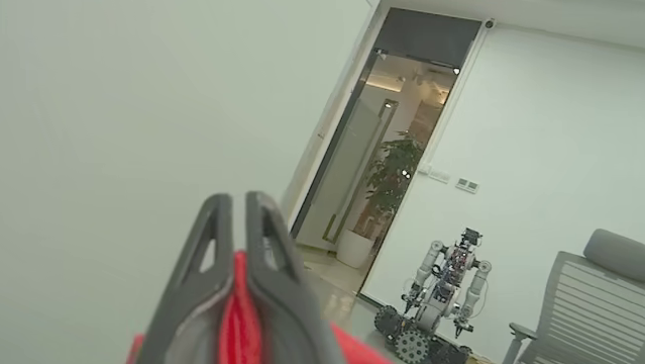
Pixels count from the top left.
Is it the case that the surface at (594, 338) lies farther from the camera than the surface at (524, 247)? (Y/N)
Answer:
N
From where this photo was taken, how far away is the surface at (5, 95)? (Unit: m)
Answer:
0.60 m
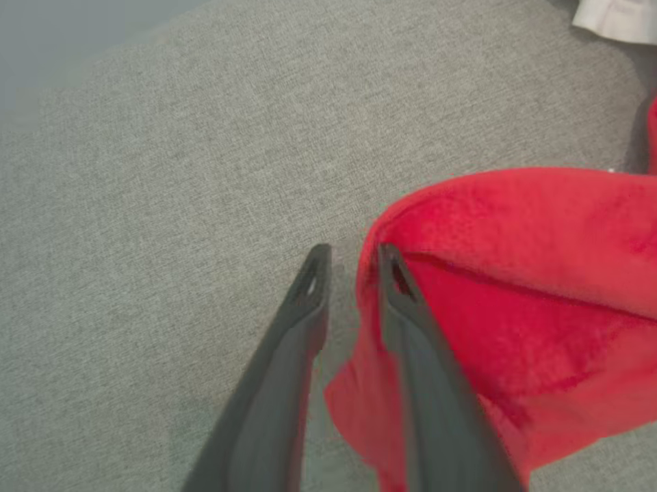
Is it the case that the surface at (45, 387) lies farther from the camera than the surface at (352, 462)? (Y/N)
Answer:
Y
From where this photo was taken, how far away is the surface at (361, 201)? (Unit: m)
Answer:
0.16 m
